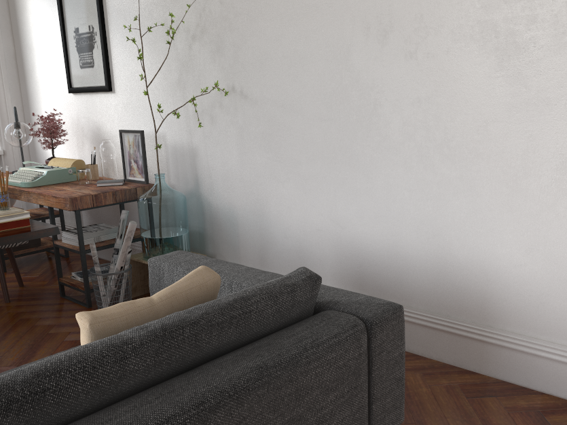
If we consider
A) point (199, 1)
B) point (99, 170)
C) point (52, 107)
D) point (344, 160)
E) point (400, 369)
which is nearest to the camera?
point (400, 369)

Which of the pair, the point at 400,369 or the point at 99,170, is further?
the point at 99,170

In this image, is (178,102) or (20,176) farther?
(20,176)

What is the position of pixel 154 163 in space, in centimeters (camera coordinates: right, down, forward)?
(-94, -36, 446)

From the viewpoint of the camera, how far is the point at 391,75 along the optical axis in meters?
2.94

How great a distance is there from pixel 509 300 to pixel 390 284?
2.14ft

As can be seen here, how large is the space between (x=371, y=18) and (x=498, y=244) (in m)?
1.25

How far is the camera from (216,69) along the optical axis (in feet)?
12.5

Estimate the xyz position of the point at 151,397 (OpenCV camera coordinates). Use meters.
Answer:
(-0.31, 0.44, 1.43)

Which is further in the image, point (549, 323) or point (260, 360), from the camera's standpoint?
point (549, 323)

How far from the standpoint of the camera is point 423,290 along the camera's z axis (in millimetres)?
3012

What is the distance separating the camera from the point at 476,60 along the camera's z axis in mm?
2626

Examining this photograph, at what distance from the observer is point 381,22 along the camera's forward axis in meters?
2.93

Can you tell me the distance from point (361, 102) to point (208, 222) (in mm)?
1524

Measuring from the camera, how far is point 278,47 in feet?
11.2

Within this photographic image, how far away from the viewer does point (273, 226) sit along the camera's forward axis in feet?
12.1

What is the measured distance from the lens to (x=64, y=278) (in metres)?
4.20

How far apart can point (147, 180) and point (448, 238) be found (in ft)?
7.36

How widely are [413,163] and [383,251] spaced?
1.65 feet

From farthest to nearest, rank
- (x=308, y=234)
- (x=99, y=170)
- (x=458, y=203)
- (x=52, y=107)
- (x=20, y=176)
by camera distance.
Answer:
(x=52, y=107)
(x=99, y=170)
(x=20, y=176)
(x=308, y=234)
(x=458, y=203)

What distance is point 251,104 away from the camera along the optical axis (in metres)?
3.65

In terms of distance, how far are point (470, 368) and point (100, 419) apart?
2051mm

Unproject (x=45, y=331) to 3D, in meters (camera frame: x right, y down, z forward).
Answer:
(-1.42, 0.71, 3.62)
